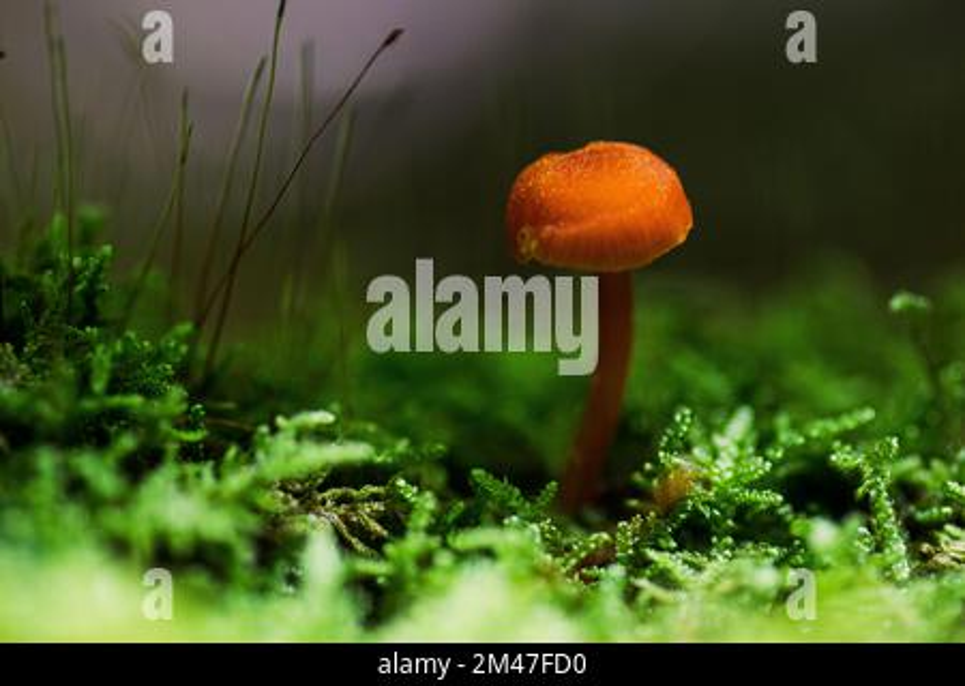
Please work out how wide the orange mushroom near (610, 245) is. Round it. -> I'd estimate 1 centimeter.
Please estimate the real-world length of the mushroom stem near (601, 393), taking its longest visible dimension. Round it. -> I make the mushroom stem near (601, 393) about 2 centimeters.
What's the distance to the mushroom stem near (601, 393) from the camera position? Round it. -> 11 centimeters.
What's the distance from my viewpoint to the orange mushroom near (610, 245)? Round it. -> It's about 10 centimeters away.
